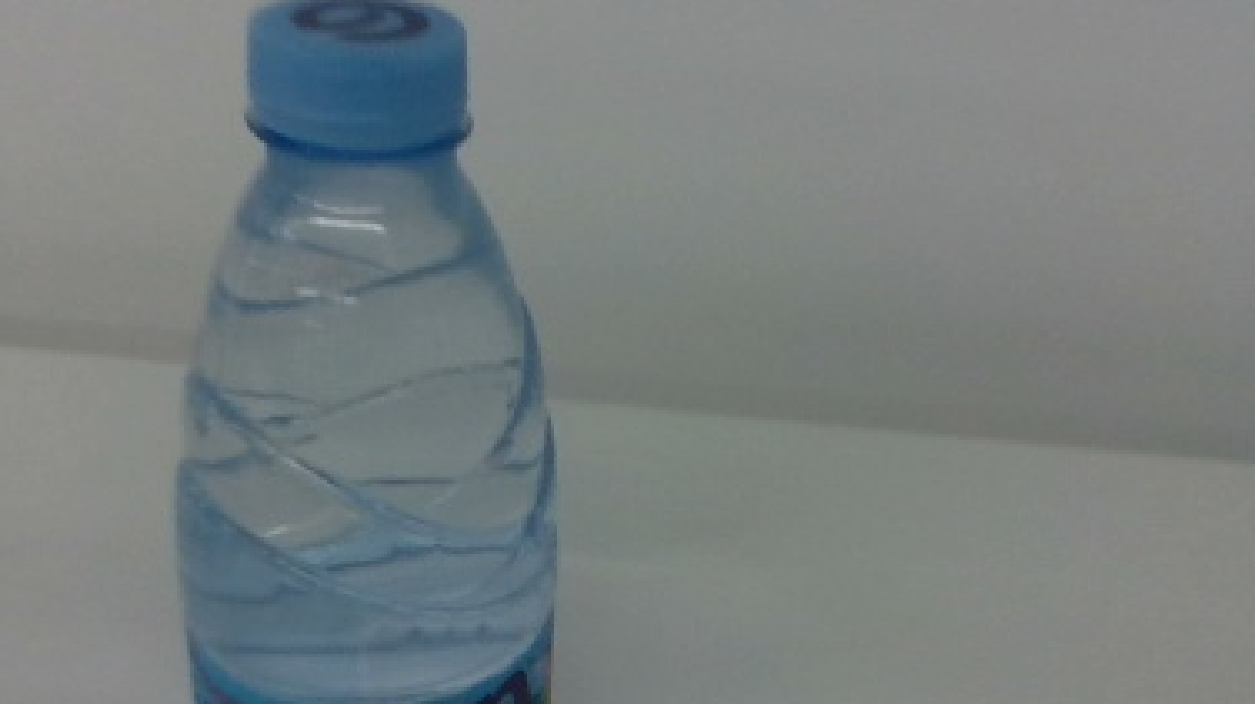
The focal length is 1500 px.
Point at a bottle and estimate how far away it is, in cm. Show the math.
Pixel: (362, 502)
Edge pixels: (181, 467), (552, 467)
Size in the image = 552 - 181 = 371 px
Physical size ≈ 5.8 cm
Depth = focal length · physical size / size in the image = 1500 · 5.8 / 371 = 23.5 cm
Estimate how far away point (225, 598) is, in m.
0.230
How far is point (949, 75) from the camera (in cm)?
44.5
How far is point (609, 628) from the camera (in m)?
0.363
